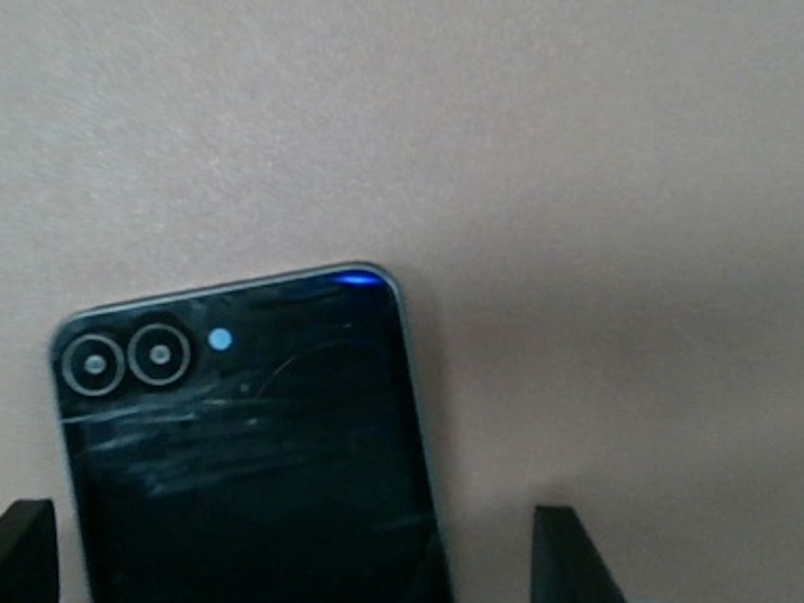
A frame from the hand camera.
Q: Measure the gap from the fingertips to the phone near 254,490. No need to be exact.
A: 12 mm
